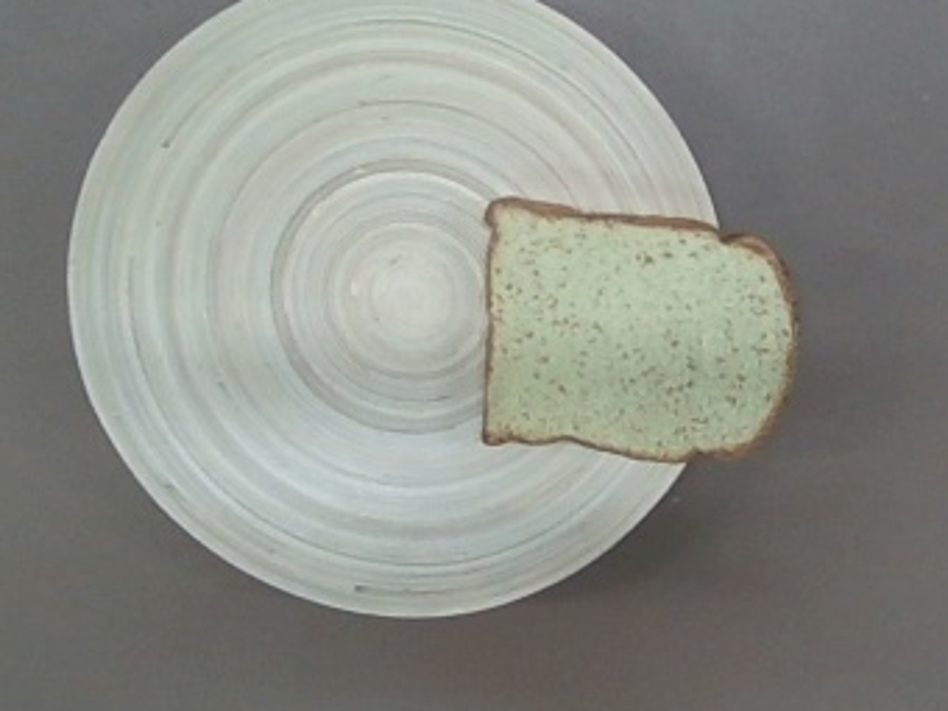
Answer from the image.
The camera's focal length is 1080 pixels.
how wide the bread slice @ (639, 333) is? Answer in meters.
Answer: 0.141 m
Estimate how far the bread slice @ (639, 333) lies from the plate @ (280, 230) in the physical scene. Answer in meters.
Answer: 0.176 m
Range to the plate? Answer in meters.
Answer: 0.507 m
